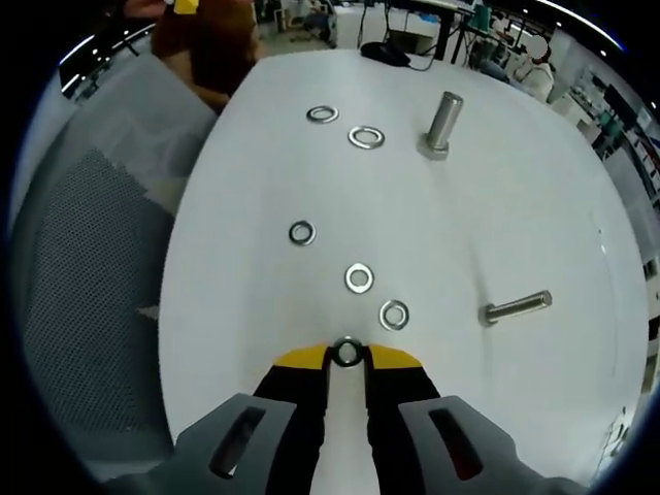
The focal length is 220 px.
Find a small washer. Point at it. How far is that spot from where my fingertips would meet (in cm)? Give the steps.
Where the fingertips would meet: pixel (345, 351), depth ≈ 12.5 cm
Small washer: pixel (356, 268), depth ≈ 14.3 cm
Ahead = object depth − fingertip depth = 14.3 − 12.5 = 1.8 cm
Right of the fingertips ≈ 0.7 cm
Down from the fingertips ≈ -5.1 cm
Total distance = √(ahead² + right² + down²) = √(1.8² + 0.7² + (-5.1)²) = 5.5 cm
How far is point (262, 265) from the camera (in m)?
0.144
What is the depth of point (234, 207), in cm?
16.4
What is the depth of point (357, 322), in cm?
13.0
